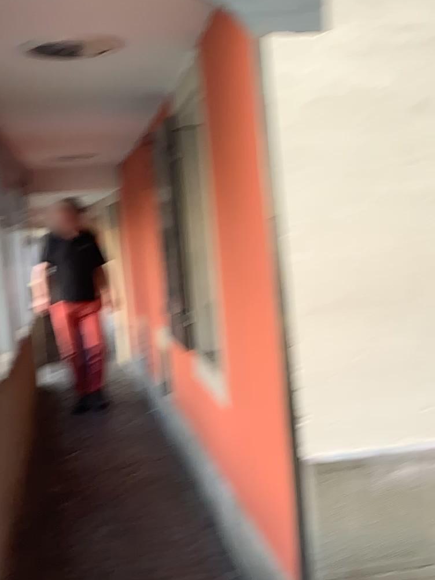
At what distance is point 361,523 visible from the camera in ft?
9.25

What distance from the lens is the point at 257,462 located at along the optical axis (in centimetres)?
324

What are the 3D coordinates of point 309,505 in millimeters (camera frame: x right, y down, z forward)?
(281, 662, 2791)

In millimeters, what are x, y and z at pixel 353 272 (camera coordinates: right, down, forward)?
(415, -56, 2824)

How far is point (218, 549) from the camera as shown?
411 centimetres

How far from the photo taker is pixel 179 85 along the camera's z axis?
181 inches

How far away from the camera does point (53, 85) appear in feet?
14.4

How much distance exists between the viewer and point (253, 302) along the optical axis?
3046 mm

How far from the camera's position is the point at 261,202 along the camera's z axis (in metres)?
2.86

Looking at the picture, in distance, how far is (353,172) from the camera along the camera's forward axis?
111 inches

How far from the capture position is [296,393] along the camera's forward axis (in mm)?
2799
